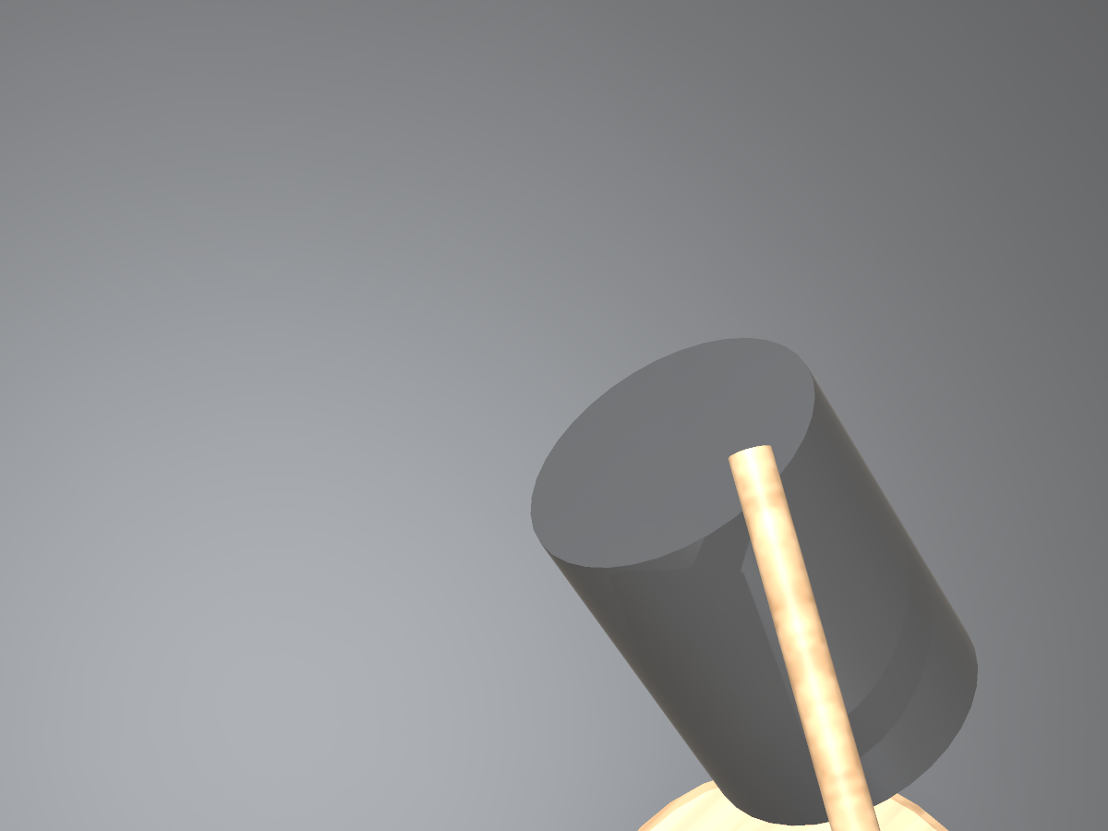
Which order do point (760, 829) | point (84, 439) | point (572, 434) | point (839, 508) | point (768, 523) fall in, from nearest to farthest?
point (768, 523) → point (839, 508) → point (572, 434) → point (760, 829) → point (84, 439)

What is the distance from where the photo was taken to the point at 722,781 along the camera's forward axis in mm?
567

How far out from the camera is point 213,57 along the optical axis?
0.80 meters

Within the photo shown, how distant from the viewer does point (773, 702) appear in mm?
532

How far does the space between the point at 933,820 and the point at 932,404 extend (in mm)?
140

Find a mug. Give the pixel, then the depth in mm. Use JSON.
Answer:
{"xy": [702, 585], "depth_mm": 511}

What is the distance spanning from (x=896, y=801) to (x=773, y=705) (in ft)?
0.59

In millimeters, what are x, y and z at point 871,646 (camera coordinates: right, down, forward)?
(74, 54, 533)

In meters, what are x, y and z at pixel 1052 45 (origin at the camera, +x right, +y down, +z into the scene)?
(0.174, -0.129, 0.793)

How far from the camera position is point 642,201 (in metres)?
0.78

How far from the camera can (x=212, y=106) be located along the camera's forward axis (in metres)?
0.80

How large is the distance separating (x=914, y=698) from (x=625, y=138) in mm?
299

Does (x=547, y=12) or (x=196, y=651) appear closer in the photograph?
(x=196, y=651)

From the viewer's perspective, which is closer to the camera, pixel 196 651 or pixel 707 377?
pixel 707 377

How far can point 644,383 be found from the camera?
560mm

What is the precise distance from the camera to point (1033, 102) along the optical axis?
2.580 ft

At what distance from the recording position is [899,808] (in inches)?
27.45
